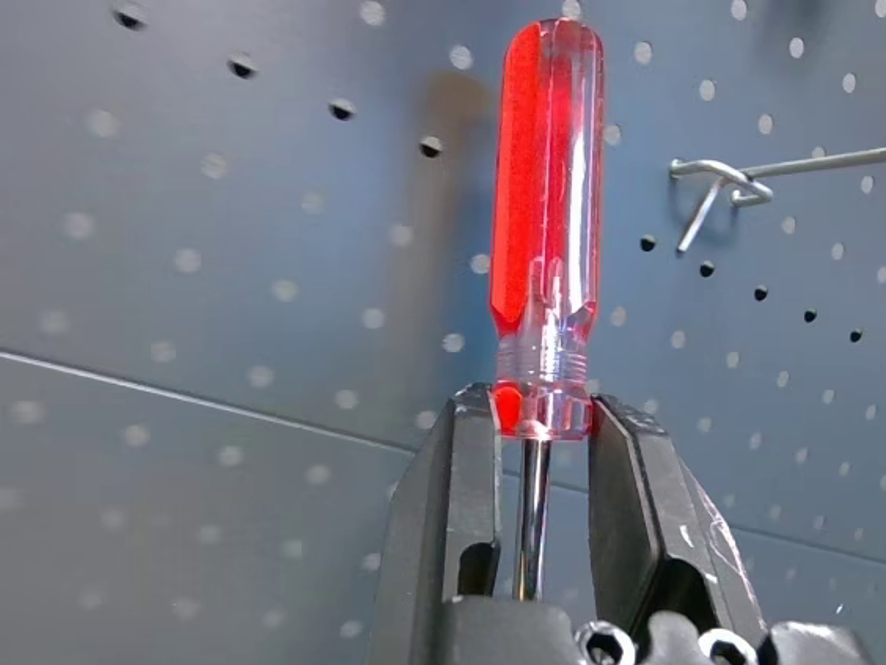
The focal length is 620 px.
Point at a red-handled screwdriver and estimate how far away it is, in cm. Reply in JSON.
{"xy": [545, 220], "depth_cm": 14.5}
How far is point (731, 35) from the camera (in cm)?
19.6
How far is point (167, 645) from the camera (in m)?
0.182
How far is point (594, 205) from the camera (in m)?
0.146
